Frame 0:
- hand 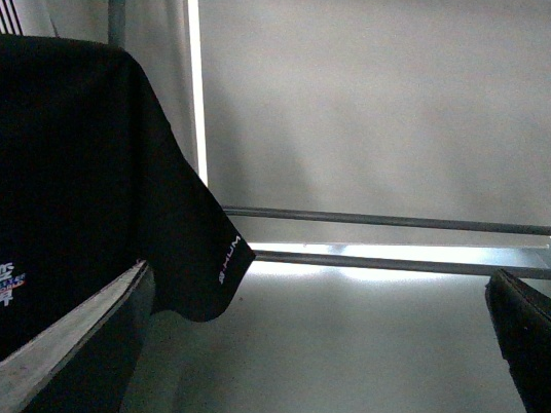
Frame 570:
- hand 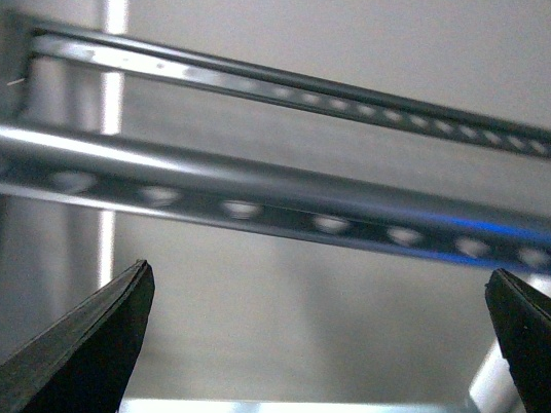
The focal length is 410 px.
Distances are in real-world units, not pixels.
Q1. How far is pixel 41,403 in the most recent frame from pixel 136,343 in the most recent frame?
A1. Roughly 3.0 centimeters.

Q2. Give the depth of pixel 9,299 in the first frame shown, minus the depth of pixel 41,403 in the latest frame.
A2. 37.2 centimeters.

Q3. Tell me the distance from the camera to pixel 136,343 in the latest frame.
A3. Roughly 9.1 centimeters.

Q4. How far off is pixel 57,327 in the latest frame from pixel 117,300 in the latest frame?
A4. Roughly 1.2 centimeters.

